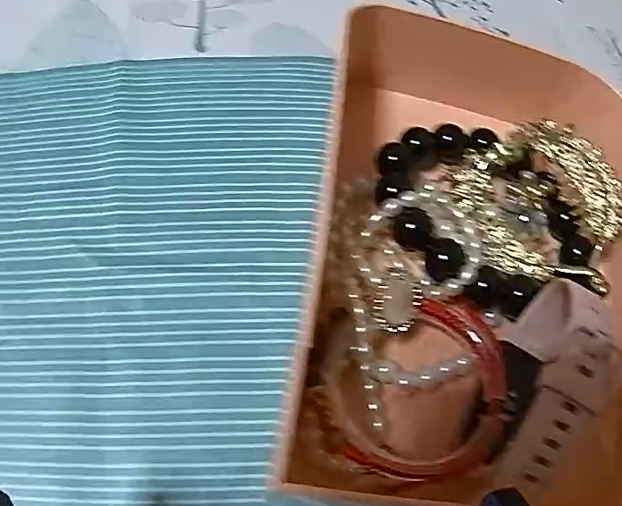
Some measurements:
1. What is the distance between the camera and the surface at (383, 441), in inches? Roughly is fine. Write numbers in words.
Six inches.
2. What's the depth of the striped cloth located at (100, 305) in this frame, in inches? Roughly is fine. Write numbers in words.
Seven inches.
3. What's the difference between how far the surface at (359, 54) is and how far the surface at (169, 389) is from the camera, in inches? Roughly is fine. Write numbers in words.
Two inches.
